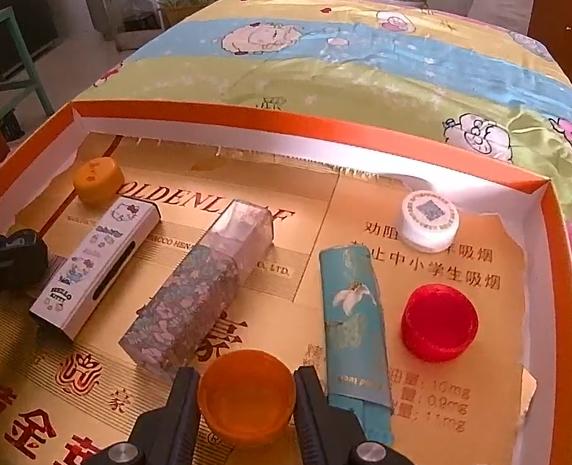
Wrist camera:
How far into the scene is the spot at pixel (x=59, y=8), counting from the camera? About 203.2 centimeters.
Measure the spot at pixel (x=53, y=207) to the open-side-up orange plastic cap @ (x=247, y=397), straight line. About 17.3 centimeters.
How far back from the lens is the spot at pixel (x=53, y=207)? About 20.5 centimeters.
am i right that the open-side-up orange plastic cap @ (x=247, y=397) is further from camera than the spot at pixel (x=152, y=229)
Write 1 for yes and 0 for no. 0
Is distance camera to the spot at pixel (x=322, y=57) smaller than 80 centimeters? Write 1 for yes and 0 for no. 1
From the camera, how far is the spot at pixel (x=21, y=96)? About 126.1 centimeters.
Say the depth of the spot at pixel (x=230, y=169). About 21.5 centimeters.
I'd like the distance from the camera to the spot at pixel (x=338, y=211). About 19.1 centimeters.
